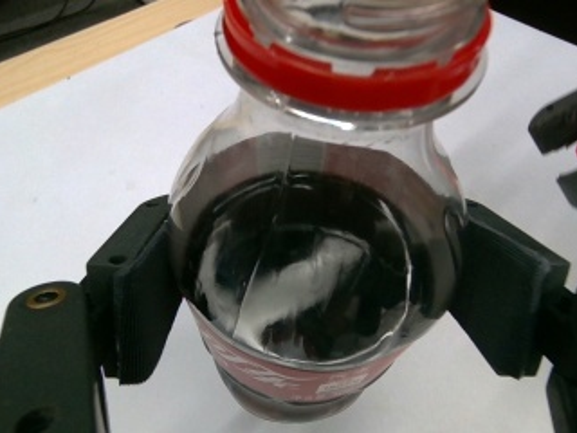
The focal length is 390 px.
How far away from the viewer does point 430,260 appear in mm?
79

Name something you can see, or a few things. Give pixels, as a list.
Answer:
- small clear plastic bottle (312, 262)

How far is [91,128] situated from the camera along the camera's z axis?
0.304 metres

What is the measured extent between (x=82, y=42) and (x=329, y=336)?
1.472 ft

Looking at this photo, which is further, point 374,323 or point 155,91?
point 155,91

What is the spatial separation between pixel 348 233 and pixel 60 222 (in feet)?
0.797

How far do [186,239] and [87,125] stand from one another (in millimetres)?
273

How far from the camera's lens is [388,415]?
0.199 m

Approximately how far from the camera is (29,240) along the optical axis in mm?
246

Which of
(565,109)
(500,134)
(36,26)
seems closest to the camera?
(565,109)

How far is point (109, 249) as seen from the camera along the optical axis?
0.257 feet

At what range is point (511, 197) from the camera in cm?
28.4

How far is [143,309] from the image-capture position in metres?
0.077

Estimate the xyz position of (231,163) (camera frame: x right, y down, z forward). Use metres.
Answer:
(-0.011, -0.010, 0.077)

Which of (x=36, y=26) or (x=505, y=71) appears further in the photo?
(x=36, y=26)

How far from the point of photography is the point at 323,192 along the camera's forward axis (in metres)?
0.072

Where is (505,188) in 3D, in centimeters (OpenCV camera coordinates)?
(15.8, -2.0, 28.8)

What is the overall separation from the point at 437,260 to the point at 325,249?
0.083 ft
